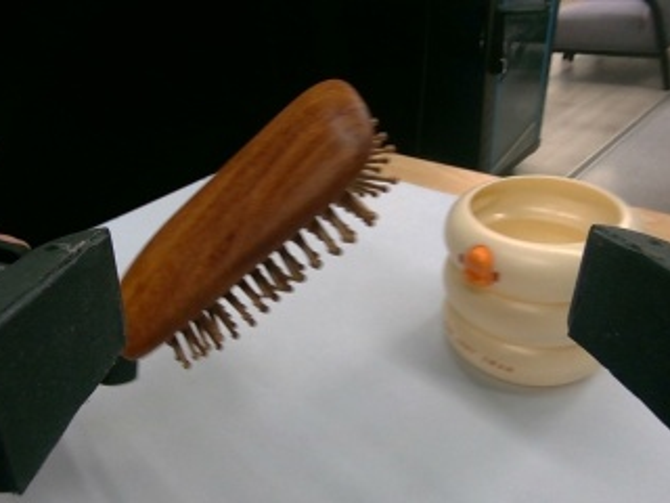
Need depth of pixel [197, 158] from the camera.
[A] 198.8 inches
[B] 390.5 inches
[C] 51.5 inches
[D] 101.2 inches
[C]
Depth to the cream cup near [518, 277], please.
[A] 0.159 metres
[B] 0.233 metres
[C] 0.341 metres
[B]
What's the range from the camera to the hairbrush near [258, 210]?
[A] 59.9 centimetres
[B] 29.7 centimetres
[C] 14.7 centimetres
[C]
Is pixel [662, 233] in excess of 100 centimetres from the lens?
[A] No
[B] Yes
[A]
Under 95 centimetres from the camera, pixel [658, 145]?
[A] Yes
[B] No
[B]
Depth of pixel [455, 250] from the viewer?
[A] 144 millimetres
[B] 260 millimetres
[B]
